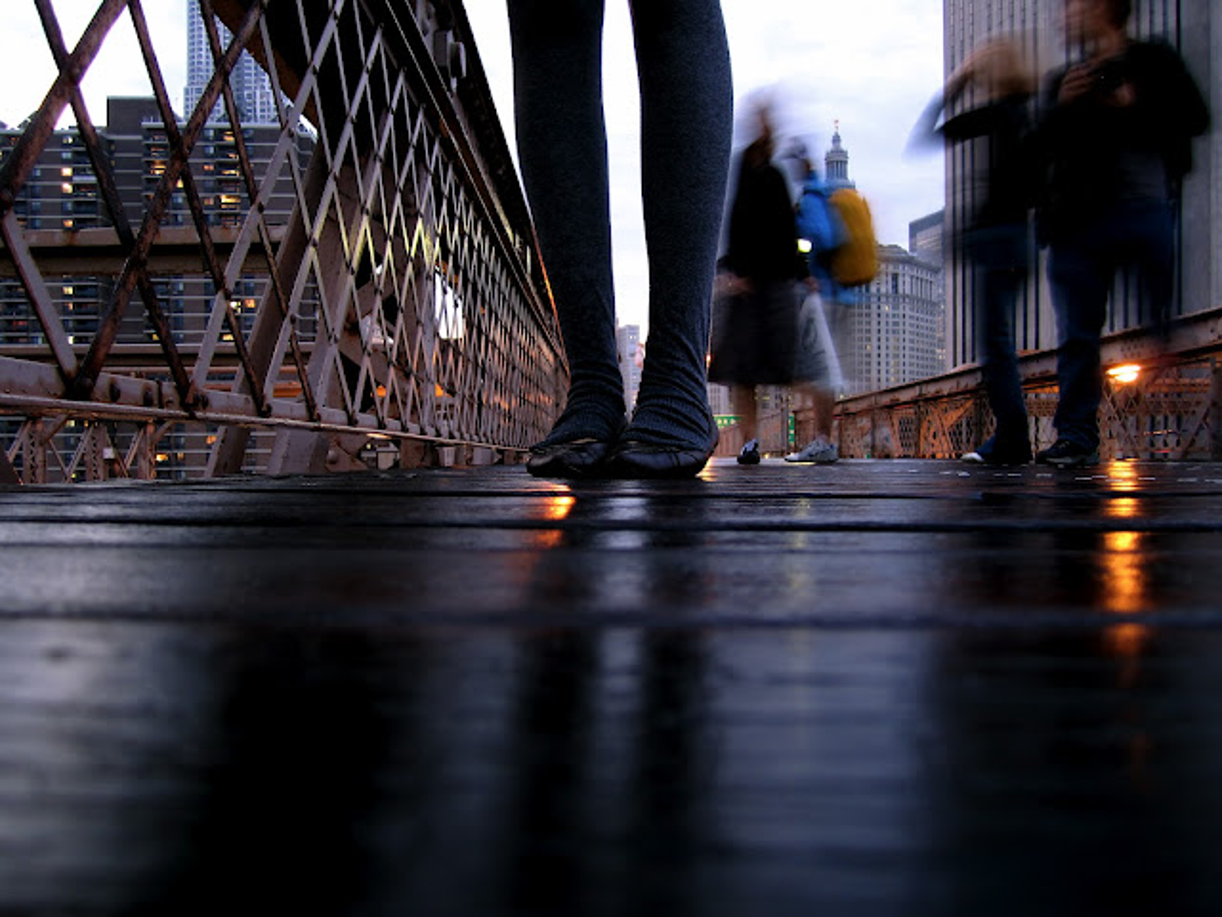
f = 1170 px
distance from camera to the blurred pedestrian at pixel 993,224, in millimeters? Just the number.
4584
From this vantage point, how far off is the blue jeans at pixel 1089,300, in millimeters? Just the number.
4363
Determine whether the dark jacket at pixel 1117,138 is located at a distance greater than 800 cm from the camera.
No.
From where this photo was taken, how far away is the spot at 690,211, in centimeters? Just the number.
271.2
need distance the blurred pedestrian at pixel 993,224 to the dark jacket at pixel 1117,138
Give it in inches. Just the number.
21.4
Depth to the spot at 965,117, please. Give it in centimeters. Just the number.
458.4
